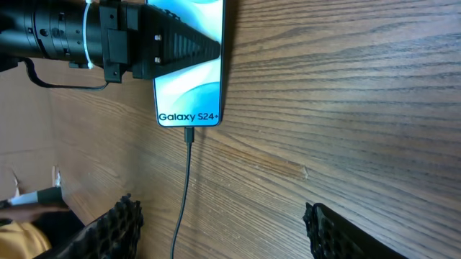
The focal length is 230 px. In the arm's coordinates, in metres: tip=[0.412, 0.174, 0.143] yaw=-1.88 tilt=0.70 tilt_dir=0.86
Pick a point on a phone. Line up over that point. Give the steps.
Phone: at (188, 89)
Going straight down, the gripper lands at: (331, 144)
Error right in the picture ≈ -0.147 m
Error up in the picture ≈ 0.049 m
Picture right, in the arm's axes = (cos(yaw), sin(yaw)) = (cos(-1.88), sin(-1.88)) = (-0.304, -0.953)
Picture up, in the arm's axes = (-sin(yaw), cos(yaw)) = (0.953, -0.304)
Move = error right × picture right + error up × picture up = -0.147 × (-0.304, -0.953) + 0.049 × (0.953, -0.304) = (0.091, 0.125) m
Goal = tip + move = (0.412, 0.174) + (0.091, 0.125) = (0.503, 0.299) m
Distance to move = √(0.091² + 0.125²) = 0.155 m
Already lined up (within 0.02 m)? 0.155 ≥ 0.02, so no
